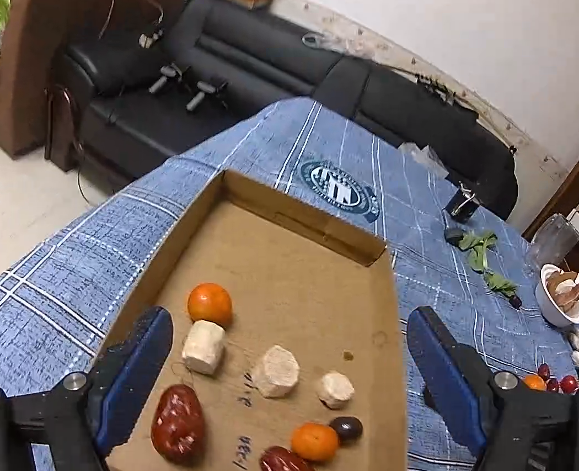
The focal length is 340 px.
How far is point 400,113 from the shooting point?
132.0 cm

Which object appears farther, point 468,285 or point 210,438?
point 468,285

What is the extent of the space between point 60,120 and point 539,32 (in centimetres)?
228.3

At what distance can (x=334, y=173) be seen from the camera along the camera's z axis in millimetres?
545

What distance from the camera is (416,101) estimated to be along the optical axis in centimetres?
131.7

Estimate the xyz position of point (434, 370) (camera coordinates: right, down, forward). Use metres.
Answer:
(0.041, 0.039, 0.085)

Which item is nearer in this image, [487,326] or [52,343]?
[52,343]

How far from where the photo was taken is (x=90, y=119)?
1.057 metres

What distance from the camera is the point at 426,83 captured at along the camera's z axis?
1.368m

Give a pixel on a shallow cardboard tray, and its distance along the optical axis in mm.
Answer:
(381,319), 318 mm

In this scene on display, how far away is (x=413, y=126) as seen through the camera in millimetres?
1325

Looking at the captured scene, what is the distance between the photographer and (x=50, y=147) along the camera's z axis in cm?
123.9

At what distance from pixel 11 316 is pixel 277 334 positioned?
0.674ft

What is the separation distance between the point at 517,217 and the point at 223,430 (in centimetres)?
191.7

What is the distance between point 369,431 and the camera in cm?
23.4

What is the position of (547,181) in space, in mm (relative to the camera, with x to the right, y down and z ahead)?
(1417, -273, 1446)

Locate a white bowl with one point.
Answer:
[560,295]

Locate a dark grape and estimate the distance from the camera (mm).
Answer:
[346,428], 209 mm

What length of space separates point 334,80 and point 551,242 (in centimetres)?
107.0

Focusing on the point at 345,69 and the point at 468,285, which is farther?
the point at 345,69
